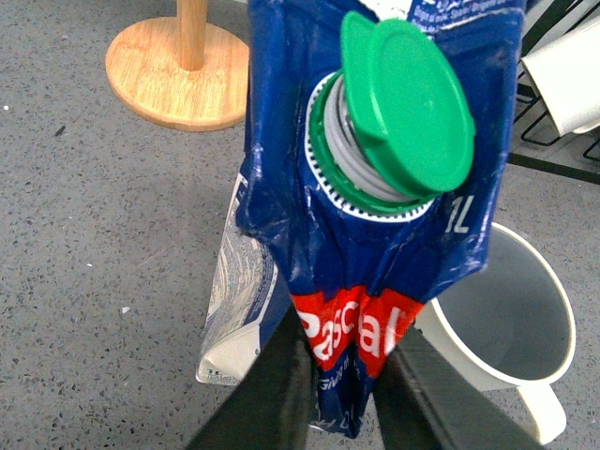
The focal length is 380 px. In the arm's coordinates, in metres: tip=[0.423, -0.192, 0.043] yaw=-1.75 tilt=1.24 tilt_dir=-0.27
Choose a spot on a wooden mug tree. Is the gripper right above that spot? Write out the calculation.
Wooden mug tree: at (178, 69)
Where the gripper would land: (338, 299)
Offset right in the image ≈ -0.093 m
Offset up in the image ≈ 0.251 m
Image right, in the arm's axes = (cos(yaw), sin(yaw)) = (cos(-1.75), sin(-1.75)) = (-0.178, -0.984)
Image up, in the arm's axes = (-sin(yaw), cos(yaw)) = (0.984, -0.178)
Move = offset right × image right + offset up × image up = -0.093 × (-0.178, -0.984) + 0.251 × (0.984, -0.178) = (0.264, 0.047) m
Goal = tip + move = (0.423, -0.192) + (0.264, 0.047) = (0.687, -0.145) m
Length of the move = √(0.264² + 0.047²) = 0.268 m
Lined up (within 0.02 m)? 0.268 ≥ 0.02, so no
